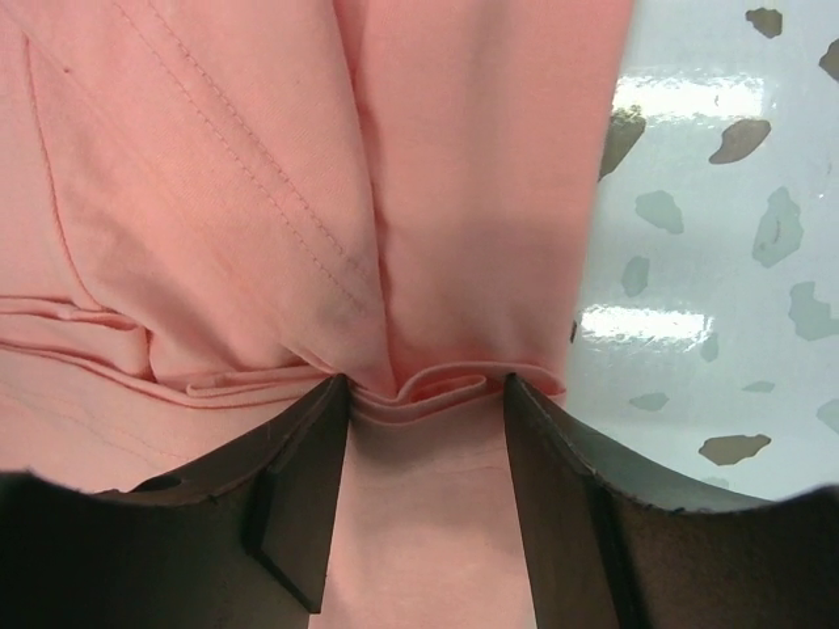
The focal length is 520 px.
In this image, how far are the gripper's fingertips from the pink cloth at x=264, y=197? Roughly 7 cm.
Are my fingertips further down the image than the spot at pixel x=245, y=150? Yes.
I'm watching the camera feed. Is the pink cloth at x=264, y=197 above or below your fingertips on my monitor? Above.
